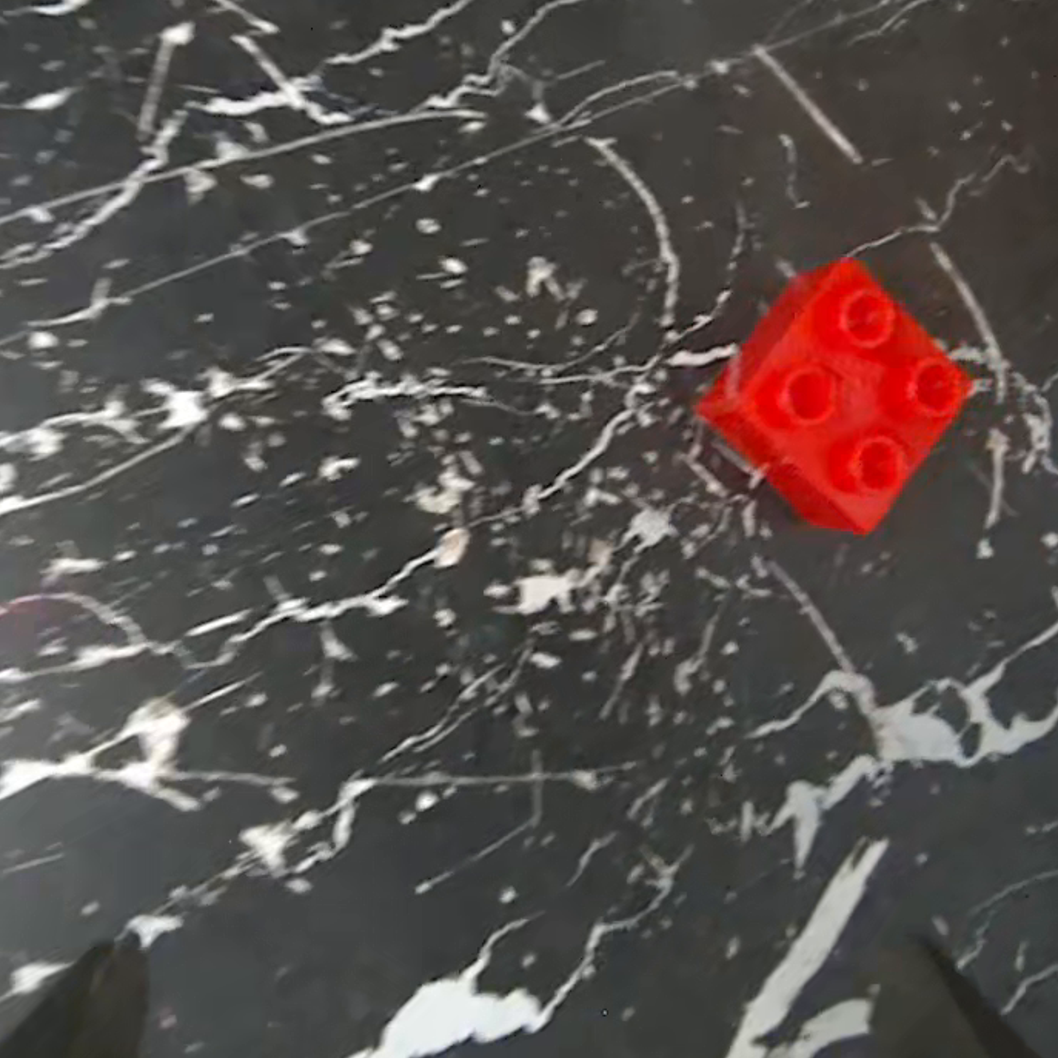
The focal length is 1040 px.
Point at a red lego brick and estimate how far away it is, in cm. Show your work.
Location: (840, 396)
Edge pixels: (762, 322), (913, 472)
Size in pixels = √((913 − 762)² + (472 − 322)²) = 213 px
Physical size ≈ 3.4 cm
Distance from the camera = focal length × physical size / size in pixels = 1040 × 3.4 / 213 = 16.6 cm
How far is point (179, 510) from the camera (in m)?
0.172
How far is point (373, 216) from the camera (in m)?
0.180
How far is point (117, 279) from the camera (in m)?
0.172
